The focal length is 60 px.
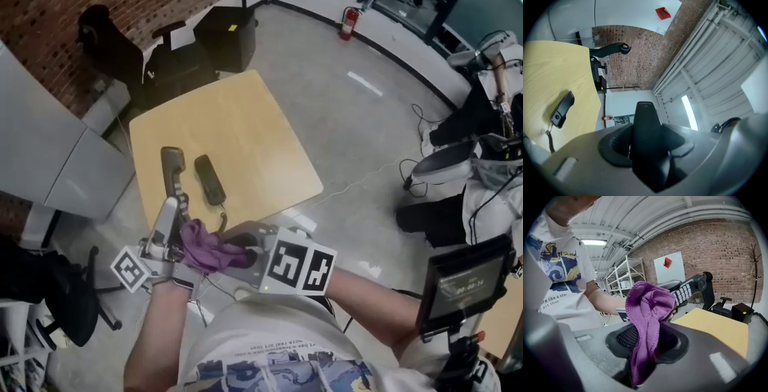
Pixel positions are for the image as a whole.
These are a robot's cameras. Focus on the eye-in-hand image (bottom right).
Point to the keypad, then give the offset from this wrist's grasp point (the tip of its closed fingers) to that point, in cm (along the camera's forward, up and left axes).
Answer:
(686, 291), offset (2.5, 5.7, -10.9)

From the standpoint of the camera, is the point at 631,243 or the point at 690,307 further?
the point at 631,243

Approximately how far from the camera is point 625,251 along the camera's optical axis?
196.4 cm

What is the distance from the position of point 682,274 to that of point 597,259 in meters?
3.520

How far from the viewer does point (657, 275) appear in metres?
1.069

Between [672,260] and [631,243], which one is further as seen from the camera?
[631,243]

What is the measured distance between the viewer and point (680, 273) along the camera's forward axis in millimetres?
809

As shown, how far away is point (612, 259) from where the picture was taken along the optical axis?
7.630ft

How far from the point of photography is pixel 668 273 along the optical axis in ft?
3.036

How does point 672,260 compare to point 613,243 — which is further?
point 613,243

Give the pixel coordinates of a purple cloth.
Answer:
[649,307]

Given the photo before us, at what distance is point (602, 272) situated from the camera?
13.218 ft

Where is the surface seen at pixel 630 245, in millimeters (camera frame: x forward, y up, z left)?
(1698, 1720, 583)

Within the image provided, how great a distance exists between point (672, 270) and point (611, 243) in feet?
7.905

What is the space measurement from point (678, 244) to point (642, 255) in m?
1.234

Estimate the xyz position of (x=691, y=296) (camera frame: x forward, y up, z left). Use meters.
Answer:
(1.256, -0.083, -1.135)

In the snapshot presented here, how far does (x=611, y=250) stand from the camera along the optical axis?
171.0cm

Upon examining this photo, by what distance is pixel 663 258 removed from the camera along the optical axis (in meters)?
0.892

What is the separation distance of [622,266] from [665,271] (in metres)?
1.660
